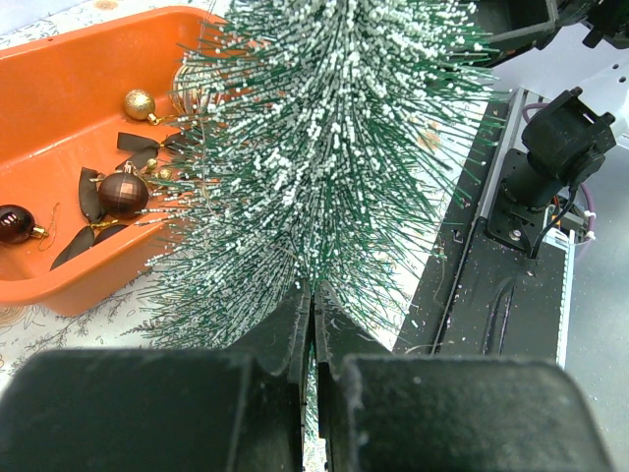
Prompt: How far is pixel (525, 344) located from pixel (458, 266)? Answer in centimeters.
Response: 11.1 cm

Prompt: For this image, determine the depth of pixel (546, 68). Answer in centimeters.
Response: 68.9 cm

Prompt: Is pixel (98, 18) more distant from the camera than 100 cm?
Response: no

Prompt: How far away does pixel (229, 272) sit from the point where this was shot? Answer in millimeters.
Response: 149 mm

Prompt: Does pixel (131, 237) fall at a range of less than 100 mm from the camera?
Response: no

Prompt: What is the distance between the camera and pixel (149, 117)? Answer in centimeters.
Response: 49.4 cm

